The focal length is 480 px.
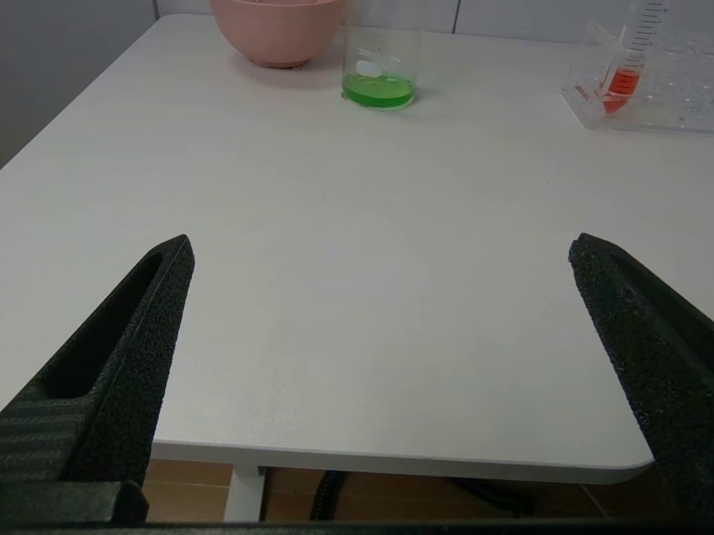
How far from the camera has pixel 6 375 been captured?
237mm

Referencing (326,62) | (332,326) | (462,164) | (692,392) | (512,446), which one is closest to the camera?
(692,392)

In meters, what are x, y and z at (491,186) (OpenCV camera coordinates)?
(0.107, -0.064, 0.382)

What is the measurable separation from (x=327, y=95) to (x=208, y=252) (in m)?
0.241

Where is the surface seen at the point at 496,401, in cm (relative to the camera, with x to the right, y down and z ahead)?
(7.1, 6.9, 24.7)

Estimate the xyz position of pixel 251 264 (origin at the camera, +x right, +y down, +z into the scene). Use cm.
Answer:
(-6.7, -0.2, 30.3)

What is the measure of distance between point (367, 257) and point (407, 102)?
0.229 m

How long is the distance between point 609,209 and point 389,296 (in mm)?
201

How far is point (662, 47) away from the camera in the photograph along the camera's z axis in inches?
23.72

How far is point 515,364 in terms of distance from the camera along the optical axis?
0.263m

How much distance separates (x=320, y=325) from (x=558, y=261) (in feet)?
0.555

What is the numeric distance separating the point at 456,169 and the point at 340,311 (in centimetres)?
18.2

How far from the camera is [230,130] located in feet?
1.369

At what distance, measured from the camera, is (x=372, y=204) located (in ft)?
1.169

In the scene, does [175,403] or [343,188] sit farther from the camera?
[343,188]

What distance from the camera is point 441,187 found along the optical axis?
1.240 ft

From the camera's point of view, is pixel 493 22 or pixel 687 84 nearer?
pixel 687 84

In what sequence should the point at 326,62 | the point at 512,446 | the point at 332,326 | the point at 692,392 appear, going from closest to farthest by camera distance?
1. the point at 692,392
2. the point at 512,446
3. the point at 332,326
4. the point at 326,62

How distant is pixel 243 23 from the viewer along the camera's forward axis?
1.549ft

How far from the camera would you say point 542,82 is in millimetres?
524

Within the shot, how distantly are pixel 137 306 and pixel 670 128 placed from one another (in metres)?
0.534

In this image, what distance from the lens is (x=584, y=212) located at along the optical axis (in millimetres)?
366

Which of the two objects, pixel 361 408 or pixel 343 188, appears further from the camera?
pixel 343 188
